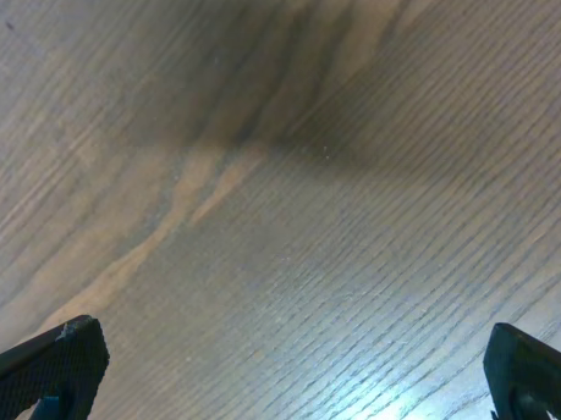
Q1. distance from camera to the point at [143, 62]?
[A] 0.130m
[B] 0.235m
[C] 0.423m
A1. [B]

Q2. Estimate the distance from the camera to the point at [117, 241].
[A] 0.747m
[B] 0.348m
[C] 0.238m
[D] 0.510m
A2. [C]

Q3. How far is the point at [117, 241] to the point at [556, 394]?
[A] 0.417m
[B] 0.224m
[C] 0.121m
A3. [B]

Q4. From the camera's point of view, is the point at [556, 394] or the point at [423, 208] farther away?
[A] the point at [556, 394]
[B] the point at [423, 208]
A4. [B]

